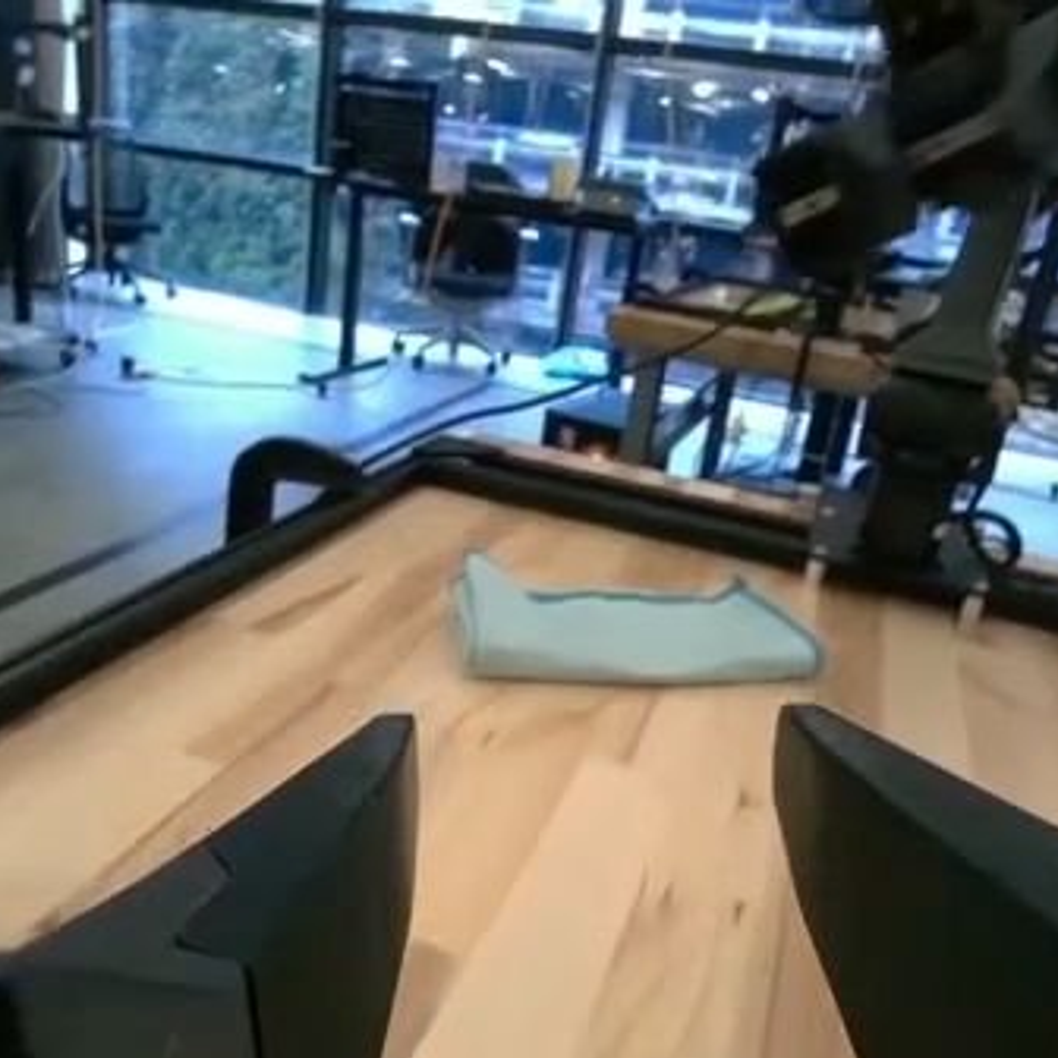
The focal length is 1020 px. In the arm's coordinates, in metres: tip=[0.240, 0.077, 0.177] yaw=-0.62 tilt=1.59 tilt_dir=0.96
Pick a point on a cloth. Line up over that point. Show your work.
Cloth: pixel (540, 634)
Where the gripper would land: below the image
Gap right in the image ~ 0.031 m
Gap up in the image ~ 0.411 m
Image right, in the arm's axes = (cos(yaw), sin(yaw)) = (cos(-0.62), sin(-0.62)) = (0.814, -0.581)
Image up, in the arm's axes = (-sin(yaw), cos(yaw)) = (0.581, 0.814)
Move = gap right * image right + gap up * image up = 0.031 * (0.814, -0.581) + 0.411 * (0.581, 0.814) = (0.264, 0.317) m
Target = tip + move = (0.240, 0.077) + (0.264, 0.317) = (0.504, 0.394) m
Length of the move = sqrt(0.264**2 + 0.317**2) = 0.413 m
Lined up to begin with (within 0.02 m)? 0.413 >= 0.02, so no
